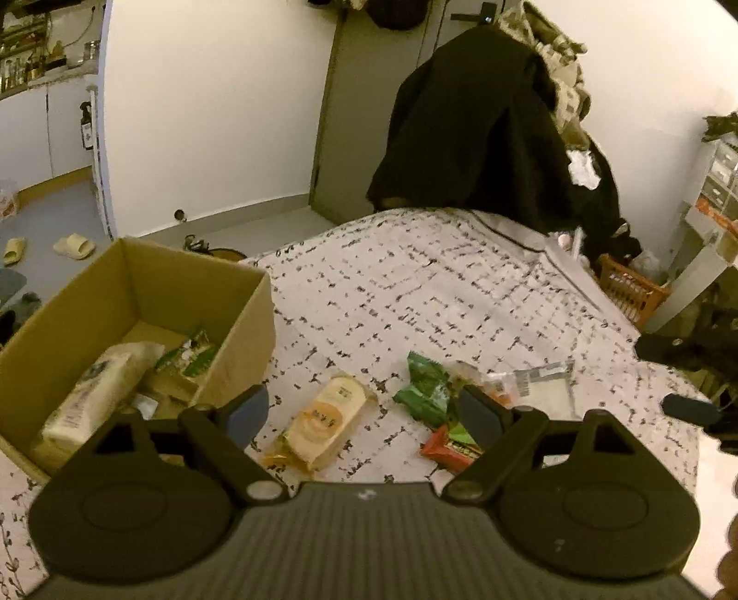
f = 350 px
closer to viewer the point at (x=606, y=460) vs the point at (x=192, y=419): The point at (x=606, y=460).
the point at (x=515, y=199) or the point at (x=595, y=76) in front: The point at (x=515, y=199).
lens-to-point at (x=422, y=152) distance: 52.7 centimetres.
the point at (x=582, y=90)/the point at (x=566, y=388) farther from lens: The point at (x=582, y=90).
